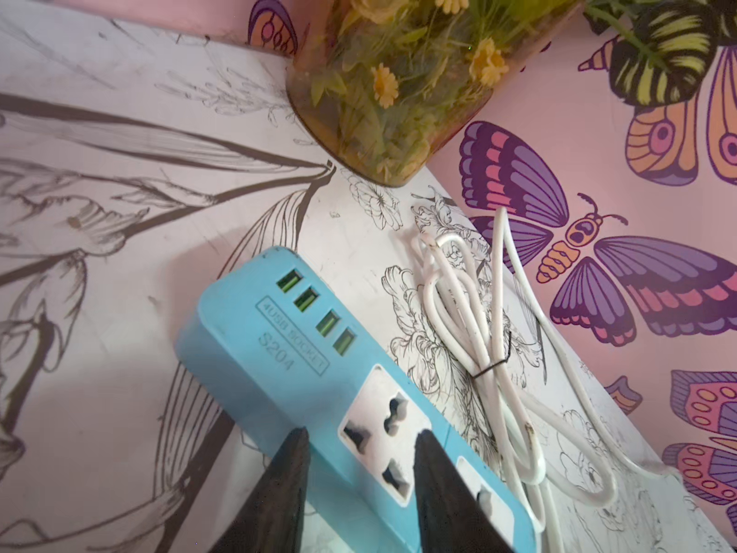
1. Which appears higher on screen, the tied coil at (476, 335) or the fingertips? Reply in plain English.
In the shot, the tied coil at (476, 335) appears higher than the fingertips.
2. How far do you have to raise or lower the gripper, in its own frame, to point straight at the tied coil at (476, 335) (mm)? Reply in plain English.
Go 43 millimetres down.
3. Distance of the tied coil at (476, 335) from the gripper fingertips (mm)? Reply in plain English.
I'd put it at 137 millimetres.
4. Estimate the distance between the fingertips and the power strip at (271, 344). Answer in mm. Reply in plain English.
It measures 43 millimetres.
